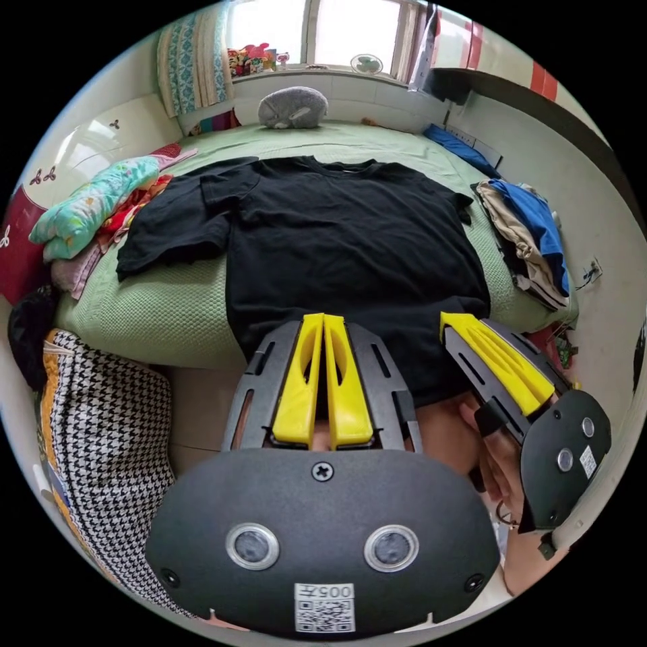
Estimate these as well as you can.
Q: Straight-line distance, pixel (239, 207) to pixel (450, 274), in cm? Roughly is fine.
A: 42
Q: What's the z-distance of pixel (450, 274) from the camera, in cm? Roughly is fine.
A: 29
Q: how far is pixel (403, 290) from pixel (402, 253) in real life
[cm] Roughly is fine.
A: 7
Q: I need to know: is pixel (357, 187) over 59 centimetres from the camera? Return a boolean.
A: false
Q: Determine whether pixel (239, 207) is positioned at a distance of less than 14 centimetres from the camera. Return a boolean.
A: false
